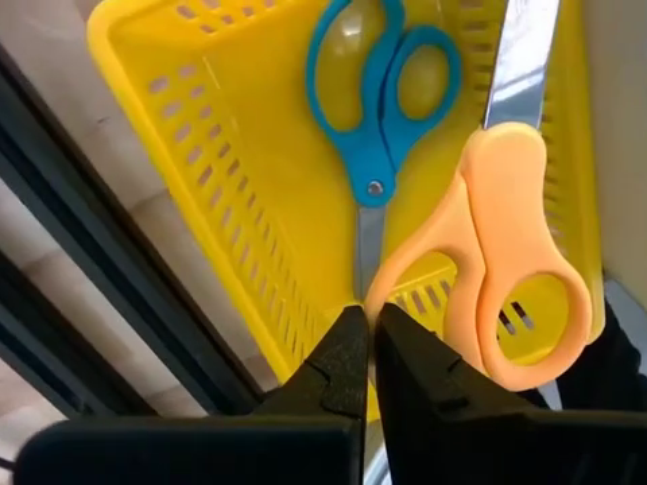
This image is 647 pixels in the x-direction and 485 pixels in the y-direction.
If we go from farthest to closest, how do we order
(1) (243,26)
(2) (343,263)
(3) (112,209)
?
(2) (343,263), (3) (112,209), (1) (243,26)

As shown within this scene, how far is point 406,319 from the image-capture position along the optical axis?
0.308 ft

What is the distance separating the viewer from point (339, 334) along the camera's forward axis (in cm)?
8.6

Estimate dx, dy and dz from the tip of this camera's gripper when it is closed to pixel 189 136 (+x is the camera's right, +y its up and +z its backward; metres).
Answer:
(-0.047, 0.050, -0.011)

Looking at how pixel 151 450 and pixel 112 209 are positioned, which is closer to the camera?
pixel 151 450

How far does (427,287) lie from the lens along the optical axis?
19.2cm

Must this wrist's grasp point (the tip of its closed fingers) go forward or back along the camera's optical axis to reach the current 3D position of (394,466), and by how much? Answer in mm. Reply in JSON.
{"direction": "back", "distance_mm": 31}

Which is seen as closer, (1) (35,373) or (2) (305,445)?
(2) (305,445)

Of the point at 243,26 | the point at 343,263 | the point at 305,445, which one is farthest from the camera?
the point at 343,263

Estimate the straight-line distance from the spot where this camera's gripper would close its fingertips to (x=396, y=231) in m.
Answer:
0.083

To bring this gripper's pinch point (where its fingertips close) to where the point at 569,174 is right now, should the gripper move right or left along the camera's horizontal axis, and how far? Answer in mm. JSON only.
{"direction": "right", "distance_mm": 76}

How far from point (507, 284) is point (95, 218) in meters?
0.147

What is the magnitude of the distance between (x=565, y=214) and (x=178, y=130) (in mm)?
136

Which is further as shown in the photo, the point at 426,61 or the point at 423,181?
the point at 423,181

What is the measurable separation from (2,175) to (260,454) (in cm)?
17.0

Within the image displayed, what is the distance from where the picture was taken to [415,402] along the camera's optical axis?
6.5cm

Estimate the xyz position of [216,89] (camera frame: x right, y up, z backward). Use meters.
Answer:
(-0.037, 0.053, -0.153)

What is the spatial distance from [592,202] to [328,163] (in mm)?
96

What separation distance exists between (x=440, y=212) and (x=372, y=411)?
0.090m

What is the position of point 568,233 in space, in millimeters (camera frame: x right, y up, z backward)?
(91, 3, -161)

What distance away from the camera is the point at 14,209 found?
0.168 metres

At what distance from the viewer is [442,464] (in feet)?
0.182

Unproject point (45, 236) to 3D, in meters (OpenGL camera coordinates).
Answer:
(-0.112, 0.002, -0.175)

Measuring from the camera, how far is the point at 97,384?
0.204 m

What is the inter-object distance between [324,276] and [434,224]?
113mm

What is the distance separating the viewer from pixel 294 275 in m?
0.184

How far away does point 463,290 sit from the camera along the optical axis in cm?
8.9
